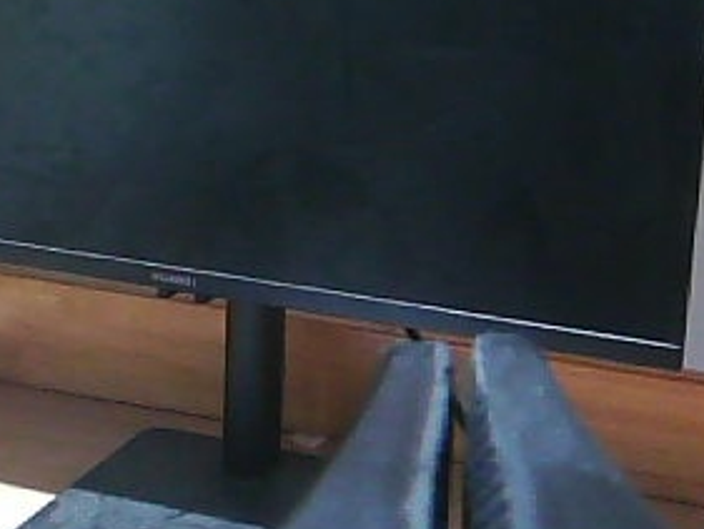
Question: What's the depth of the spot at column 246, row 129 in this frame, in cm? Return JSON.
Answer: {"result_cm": 65.2}

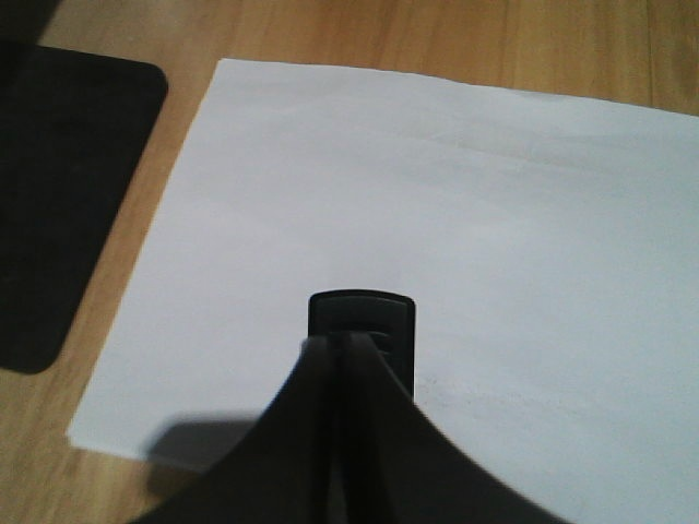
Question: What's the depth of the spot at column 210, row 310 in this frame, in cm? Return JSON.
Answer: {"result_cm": 25.6}

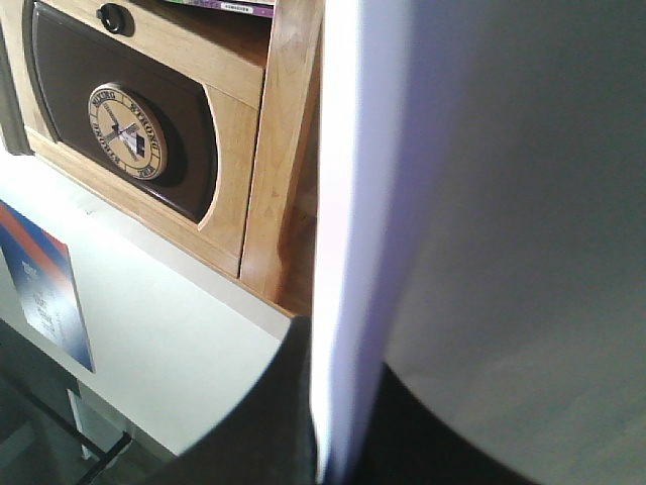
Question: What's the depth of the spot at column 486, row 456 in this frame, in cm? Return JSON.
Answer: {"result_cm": 6.5}

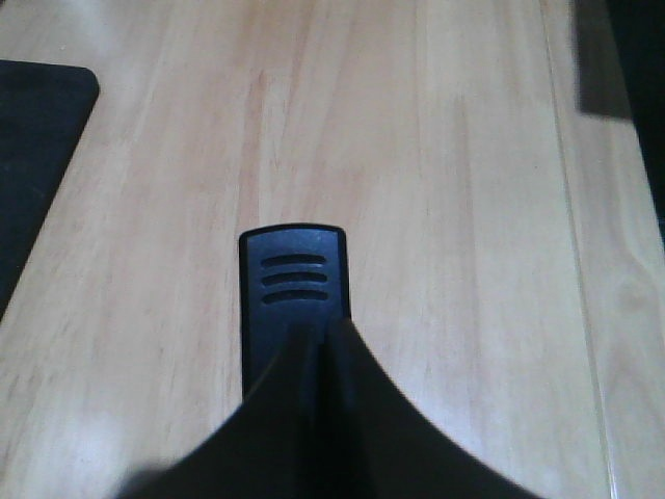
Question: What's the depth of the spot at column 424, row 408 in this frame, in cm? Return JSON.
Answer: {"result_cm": 21.2}

